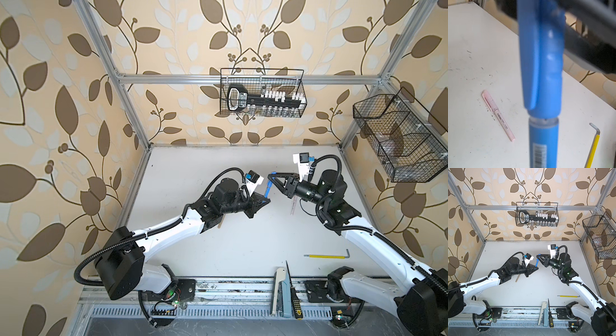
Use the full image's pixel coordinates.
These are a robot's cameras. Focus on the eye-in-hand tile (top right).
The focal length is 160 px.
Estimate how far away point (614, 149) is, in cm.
46.9
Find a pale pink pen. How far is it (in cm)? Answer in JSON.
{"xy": [498, 115], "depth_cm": 36.9}
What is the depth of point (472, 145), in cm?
31.4
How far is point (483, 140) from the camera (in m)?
0.328
